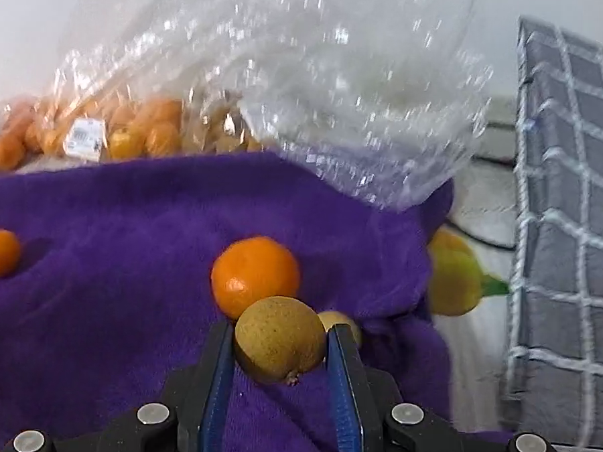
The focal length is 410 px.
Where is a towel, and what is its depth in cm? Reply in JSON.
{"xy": [110, 244], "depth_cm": 26.4}
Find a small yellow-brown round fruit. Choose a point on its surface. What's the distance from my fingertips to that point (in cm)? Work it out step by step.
Where the fingertips would meet: at (282, 343), depth ≈ 12.9 cm
Small yellow-brown round fruit: at (280, 341), depth ≈ 10.9 cm
Ahead = object depth - fingertip depth = 10.9 - 12.9 = -2.0 cm
Right of the fingertips ≈ -0.1 cm
Down from the fingertips ≈ -0.6 cm
Straight-line distance = √(ahead² + right² + down²) = √((-2.0)² + (-0.1)² + (-0.6)²) = 2.1 cm
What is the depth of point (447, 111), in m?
0.224
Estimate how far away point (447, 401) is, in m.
0.131
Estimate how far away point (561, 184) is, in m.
0.193
